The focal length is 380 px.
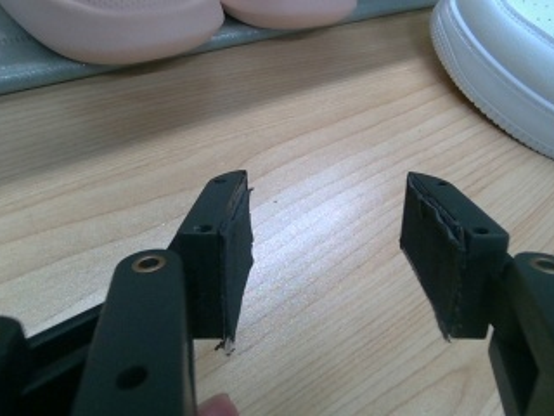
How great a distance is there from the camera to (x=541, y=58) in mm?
208

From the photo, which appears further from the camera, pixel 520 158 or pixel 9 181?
pixel 520 158

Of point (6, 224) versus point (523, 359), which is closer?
point (523, 359)

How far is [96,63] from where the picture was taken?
6.47 inches

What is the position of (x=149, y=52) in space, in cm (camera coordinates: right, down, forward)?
(-5.4, -6.6, 16.3)

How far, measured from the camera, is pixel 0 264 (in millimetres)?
132

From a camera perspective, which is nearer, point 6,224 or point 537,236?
point 6,224

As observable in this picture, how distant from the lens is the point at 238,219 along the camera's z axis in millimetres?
91

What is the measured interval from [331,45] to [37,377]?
231 mm

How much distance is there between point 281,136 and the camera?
19.0cm

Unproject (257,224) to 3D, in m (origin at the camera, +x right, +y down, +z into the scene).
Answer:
(-0.008, 0.007, 0.161)

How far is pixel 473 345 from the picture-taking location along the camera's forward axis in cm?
15.5

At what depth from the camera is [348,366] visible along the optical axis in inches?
5.50

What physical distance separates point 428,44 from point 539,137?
4.07 inches

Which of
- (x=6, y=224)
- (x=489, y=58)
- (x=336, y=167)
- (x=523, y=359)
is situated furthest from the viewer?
(x=489, y=58)

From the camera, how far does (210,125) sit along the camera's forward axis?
183 millimetres

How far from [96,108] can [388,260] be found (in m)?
0.148

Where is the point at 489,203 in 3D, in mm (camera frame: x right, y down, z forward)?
(118, -2, 201)

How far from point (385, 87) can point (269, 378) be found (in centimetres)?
18.1

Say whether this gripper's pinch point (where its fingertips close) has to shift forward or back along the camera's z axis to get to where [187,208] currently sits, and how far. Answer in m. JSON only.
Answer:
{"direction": "forward", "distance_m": 0.051}

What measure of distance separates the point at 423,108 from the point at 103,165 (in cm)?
18.3

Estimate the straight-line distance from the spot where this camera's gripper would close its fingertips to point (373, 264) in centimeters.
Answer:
7.1

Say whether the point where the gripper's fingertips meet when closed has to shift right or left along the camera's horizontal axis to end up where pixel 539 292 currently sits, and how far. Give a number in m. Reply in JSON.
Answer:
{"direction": "right", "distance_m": 0.032}

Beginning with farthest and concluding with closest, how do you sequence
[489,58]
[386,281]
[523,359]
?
[489,58], [386,281], [523,359]

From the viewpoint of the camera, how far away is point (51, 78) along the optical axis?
0.171m

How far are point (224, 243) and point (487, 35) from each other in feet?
0.758

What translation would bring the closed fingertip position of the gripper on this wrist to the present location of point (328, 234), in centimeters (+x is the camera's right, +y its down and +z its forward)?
(1.1, 1.7, 6.0)
